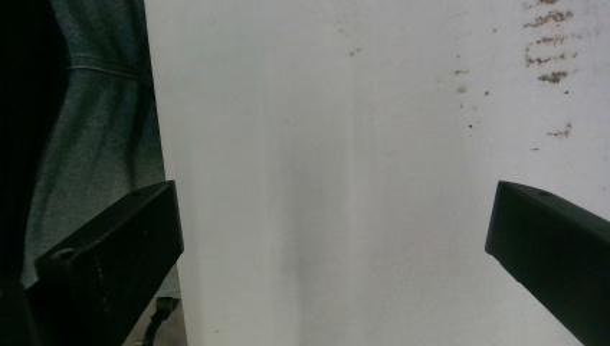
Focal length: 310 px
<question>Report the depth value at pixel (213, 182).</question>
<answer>18.9 centimeters</answer>
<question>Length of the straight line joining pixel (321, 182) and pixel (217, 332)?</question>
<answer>11.4 centimeters</answer>
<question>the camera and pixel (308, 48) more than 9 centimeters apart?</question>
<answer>Yes</answer>
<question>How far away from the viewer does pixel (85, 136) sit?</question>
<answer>27.8 centimeters</answer>
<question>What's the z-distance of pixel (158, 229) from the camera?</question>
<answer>8.2 centimeters</answer>
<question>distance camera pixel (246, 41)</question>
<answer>18.5 centimeters</answer>
